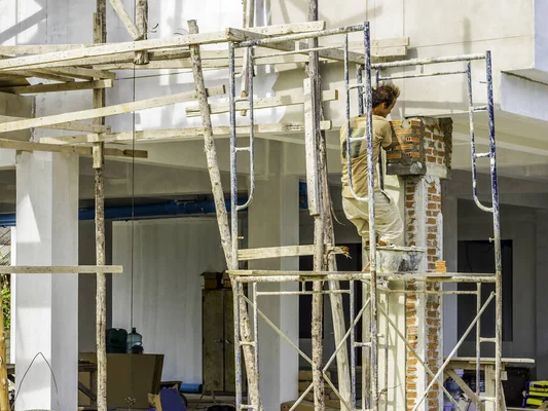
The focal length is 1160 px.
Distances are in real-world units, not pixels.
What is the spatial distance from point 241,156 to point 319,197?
502 cm

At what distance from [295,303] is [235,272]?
22.1 ft

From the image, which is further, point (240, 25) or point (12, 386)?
point (12, 386)

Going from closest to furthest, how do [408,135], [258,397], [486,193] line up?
[258,397], [408,135], [486,193]

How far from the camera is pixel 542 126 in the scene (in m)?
10.8

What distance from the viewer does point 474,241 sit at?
2267cm

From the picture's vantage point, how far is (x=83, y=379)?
1778cm

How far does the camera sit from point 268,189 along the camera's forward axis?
14.7 metres

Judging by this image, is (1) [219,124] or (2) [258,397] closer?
(2) [258,397]

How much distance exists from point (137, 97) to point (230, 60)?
3.34 metres

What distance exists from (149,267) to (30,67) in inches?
480

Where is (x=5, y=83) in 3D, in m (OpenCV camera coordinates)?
(-2.71, -1.23, 11.65)

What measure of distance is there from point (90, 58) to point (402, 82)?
269 cm

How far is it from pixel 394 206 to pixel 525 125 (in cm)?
253

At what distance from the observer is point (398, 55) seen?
388 inches

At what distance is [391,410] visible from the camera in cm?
1031

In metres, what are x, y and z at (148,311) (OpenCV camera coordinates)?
(-2.37, 2.01, 21.83)

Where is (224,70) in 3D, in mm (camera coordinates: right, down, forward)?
(-466, -1277, 10927)

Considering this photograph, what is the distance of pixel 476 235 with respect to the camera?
72.1 feet

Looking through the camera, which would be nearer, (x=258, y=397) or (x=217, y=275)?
(x=258, y=397)

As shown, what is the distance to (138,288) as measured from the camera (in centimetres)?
2209

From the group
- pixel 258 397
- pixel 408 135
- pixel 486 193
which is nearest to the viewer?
pixel 258 397

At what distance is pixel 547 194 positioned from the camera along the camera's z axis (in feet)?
64.7
